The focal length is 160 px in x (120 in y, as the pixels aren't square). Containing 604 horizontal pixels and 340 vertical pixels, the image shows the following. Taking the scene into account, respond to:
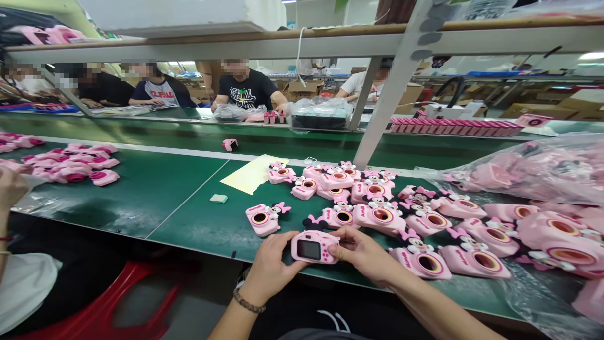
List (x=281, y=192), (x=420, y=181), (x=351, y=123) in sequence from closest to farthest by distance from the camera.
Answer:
(x=281, y=192), (x=420, y=181), (x=351, y=123)

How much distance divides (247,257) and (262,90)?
1554 millimetres

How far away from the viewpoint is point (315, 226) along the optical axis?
35.7cm

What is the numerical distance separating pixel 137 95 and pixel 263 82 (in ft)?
4.794

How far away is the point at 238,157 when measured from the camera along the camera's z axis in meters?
0.672

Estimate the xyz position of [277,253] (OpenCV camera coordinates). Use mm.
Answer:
(-46, 203, 284)

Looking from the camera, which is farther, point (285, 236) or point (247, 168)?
point (247, 168)

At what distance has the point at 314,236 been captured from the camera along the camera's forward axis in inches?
12.39

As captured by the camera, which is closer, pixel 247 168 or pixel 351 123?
pixel 247 168

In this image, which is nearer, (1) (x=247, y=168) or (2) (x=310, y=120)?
(1) (x=247, y=168)

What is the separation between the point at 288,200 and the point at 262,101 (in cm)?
138.4

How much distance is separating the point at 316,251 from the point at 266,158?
0.479 meters

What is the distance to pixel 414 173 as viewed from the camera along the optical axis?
0.592 meters

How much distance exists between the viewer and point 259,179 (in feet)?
1.760

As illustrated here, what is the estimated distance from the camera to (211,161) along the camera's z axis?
25.44 inches

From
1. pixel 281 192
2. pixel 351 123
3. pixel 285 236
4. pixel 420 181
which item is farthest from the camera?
pixel 351 123

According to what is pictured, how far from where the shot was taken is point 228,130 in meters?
1.101

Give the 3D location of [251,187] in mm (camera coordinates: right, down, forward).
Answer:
(-167, 78, 501)

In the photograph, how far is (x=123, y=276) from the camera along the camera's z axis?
55.0cm

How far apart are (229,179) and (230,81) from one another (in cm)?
133.2

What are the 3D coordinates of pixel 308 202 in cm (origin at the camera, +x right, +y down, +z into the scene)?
(1.7, 12.9, 46.7)

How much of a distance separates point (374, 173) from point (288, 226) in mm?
307

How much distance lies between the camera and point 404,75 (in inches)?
12.76
